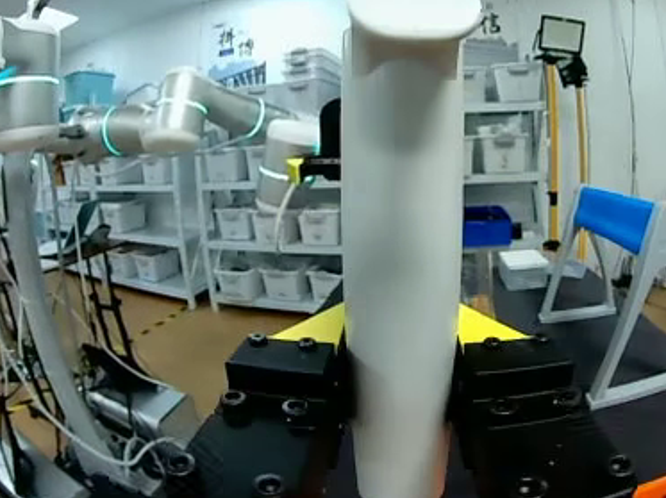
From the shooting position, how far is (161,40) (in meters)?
3.032

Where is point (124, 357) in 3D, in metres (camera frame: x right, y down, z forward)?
(-1.068, 0.597, 1.654)

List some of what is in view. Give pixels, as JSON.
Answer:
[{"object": "pipette", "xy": [404, 216]}]

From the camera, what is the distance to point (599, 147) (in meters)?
2.162

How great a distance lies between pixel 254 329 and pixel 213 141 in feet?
5.050

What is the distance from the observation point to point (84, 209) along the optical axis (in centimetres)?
160.8

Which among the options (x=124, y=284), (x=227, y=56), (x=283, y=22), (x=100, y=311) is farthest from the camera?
(x=124, y=284)

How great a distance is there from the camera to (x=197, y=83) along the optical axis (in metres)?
0.744

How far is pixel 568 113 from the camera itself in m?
2.147

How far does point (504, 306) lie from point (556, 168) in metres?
1.427

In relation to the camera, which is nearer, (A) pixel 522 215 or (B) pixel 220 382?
(B) pixel 220 382

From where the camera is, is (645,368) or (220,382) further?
(220,382)

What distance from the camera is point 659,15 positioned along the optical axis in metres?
1.699

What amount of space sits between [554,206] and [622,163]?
1.007m

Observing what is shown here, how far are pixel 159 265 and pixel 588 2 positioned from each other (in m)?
4.130

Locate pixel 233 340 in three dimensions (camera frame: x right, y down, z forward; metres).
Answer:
(-0.654, 0.603, 2.346)

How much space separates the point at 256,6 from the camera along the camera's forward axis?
8.816 feet

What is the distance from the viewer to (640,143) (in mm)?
2053
